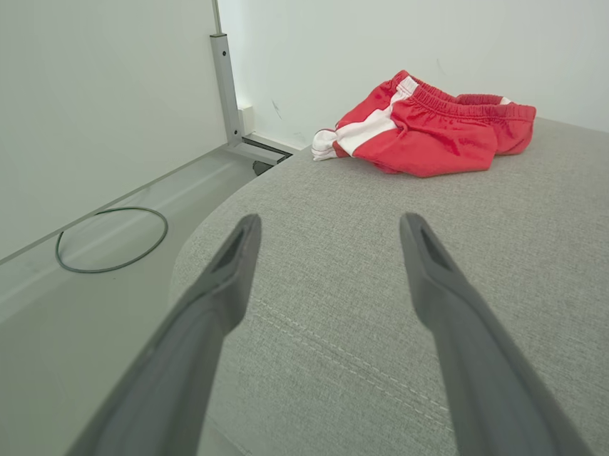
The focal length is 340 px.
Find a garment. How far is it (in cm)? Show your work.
Pixel: (426, 132)
Edges: (347, 113), (528, 143)
Size in pixels = sqrt((528 - 347)^2 + (143 - 113)^2) = 183 px
True size ≈ 20.3 cm
Distance = focal length * true size / size in pixels = 340 * 20.3 / 183 = 37.7 cm
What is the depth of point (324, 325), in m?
0.250
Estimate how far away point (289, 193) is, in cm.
34.5
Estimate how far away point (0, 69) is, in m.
0.534
